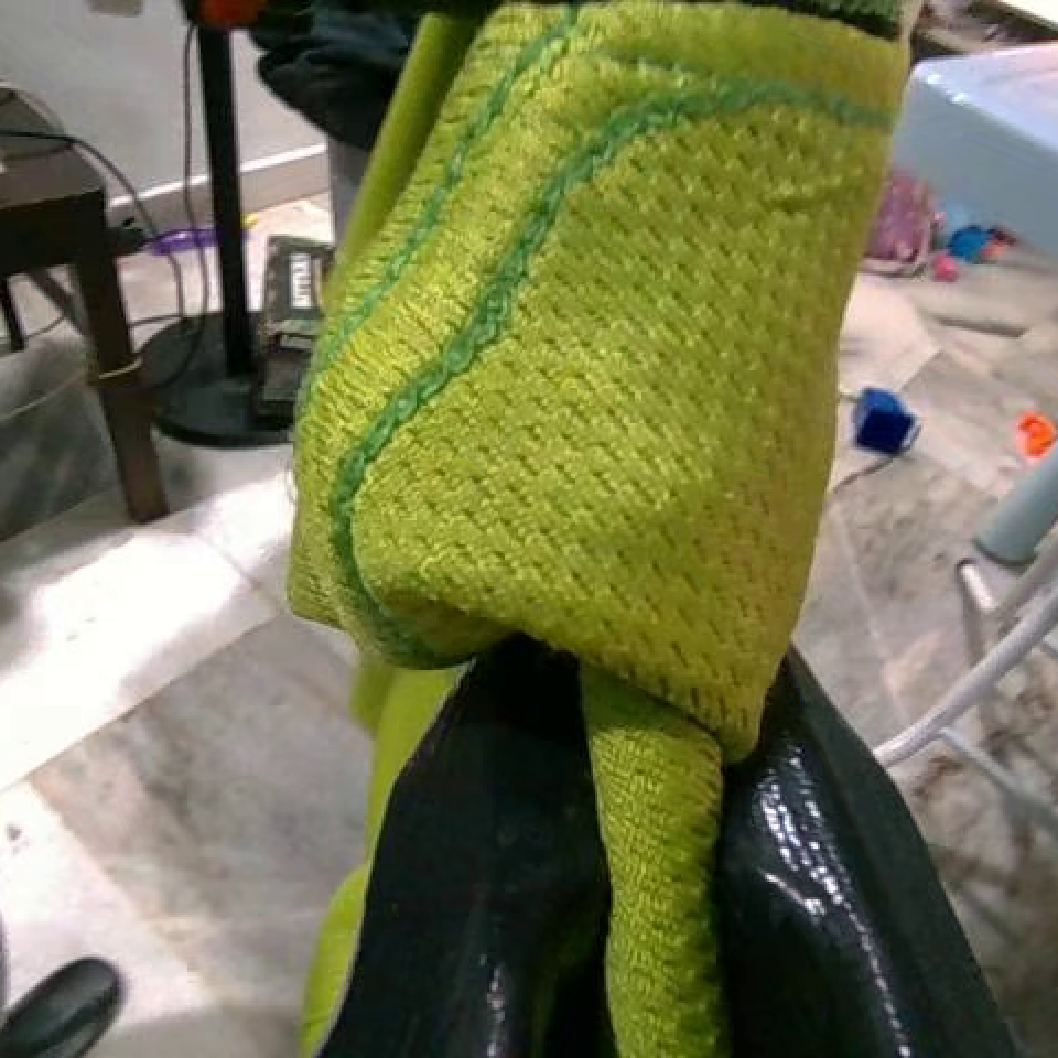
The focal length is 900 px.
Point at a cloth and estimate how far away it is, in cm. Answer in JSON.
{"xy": [567, 428], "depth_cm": 5.8}
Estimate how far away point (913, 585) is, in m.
1.27
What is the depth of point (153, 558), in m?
1.08
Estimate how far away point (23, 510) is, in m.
1.10
